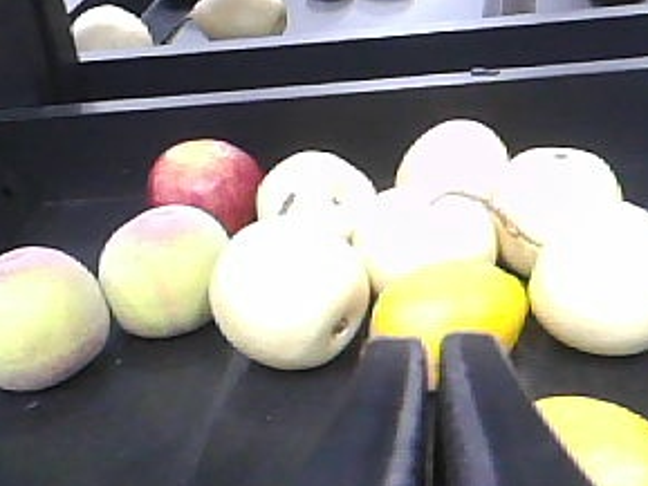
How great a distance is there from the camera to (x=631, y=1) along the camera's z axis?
1.100 meters

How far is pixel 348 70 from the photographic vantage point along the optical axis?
0.904m

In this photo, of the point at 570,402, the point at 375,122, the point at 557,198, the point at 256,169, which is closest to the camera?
the point at 570,402

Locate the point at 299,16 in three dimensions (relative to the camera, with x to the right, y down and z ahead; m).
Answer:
(-0.028, -0.245, 1.192)

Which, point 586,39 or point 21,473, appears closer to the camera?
point 21,473

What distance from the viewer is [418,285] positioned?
57.0 cm

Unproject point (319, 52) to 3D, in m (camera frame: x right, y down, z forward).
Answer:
(-0.004, -0.155, 0.899)

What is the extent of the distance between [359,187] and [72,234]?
23.7cm

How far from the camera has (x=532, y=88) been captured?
0.779 meters

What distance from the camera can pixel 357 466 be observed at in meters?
0.090

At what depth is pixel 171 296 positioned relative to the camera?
64.9 centimetres

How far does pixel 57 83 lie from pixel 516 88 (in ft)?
1.196

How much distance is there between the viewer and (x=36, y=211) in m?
0.860

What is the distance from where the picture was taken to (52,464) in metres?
0.589

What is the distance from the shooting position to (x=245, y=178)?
28.95 inches

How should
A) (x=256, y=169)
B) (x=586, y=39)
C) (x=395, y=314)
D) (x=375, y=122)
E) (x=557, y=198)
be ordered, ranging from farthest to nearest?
(x=586, y=39) > (x=375, y=122) > (x=256, y=169) > (x=557, y=198) > (x=395, y=314)

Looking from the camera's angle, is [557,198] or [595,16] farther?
[595,16]

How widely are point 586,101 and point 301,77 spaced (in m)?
0.247

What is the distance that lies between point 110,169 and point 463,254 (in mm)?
343

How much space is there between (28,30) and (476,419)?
31.77 inches

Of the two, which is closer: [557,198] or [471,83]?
[557,198]

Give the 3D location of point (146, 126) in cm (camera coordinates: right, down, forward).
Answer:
(-13.0, -8.6, 83.0)

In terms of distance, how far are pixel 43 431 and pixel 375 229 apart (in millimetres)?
205
